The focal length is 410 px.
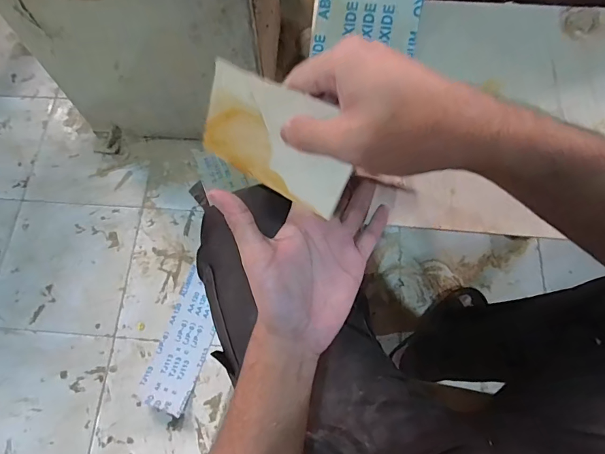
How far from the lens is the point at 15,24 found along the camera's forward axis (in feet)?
2.255

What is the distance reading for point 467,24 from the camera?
422 mm

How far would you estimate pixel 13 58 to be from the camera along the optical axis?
1.128m

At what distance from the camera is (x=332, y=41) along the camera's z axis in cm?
41.7

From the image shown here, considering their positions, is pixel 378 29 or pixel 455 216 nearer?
pixel 455 216

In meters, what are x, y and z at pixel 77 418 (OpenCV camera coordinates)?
(-0.444, 0.379, 0.784)

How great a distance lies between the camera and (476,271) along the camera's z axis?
2.910 ft

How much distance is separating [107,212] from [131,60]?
0.353m

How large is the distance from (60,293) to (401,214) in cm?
82.3

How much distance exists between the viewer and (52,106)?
105.4cm

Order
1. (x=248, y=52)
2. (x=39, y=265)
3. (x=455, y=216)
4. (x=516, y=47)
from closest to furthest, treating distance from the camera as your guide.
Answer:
1. (x=455, y=216)
2. (x=516, y=47)
3. (x=248, y=52)
4. (x=39, y=265)

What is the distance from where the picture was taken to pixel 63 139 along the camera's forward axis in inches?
39.66

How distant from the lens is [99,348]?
2.717 feet

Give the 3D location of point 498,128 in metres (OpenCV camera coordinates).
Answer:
(0.090, -0.045, 0.193)

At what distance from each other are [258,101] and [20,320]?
34.50 inches

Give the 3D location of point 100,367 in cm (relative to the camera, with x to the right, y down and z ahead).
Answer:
(-41.3, 28.8, 81.6)

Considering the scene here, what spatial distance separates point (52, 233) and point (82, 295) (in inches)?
6.87

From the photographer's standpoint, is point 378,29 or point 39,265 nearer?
point 378,29

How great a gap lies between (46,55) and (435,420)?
0.870 meters

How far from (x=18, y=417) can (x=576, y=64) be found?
1056 mm

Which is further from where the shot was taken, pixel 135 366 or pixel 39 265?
pixel 39 265

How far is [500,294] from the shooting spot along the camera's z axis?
0.864 m

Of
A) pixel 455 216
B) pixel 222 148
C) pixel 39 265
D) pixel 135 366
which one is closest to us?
pixel 222 148
